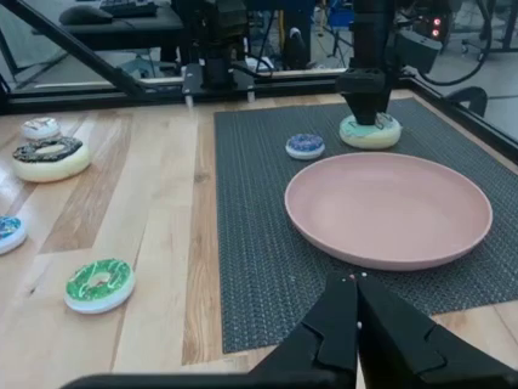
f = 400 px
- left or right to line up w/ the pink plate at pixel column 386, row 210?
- Right.
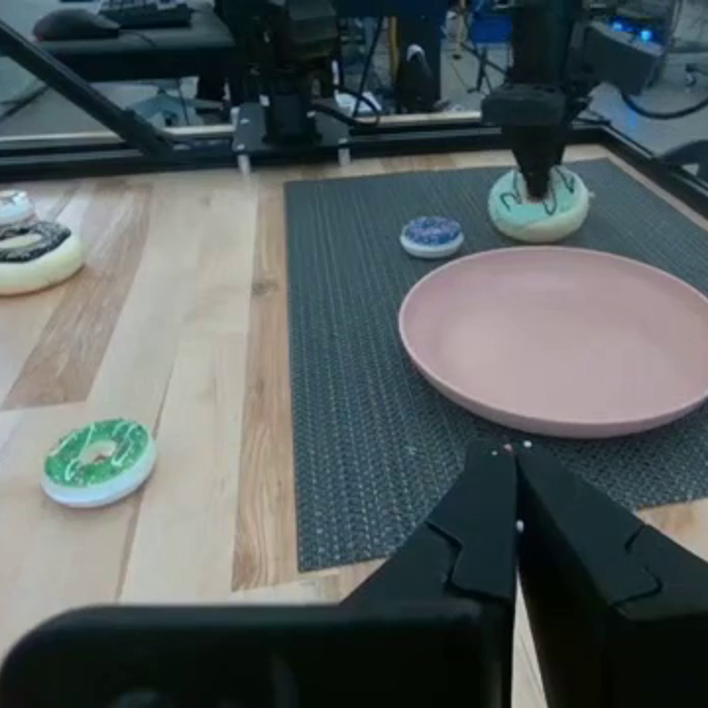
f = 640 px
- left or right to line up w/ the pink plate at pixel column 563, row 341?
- Right.
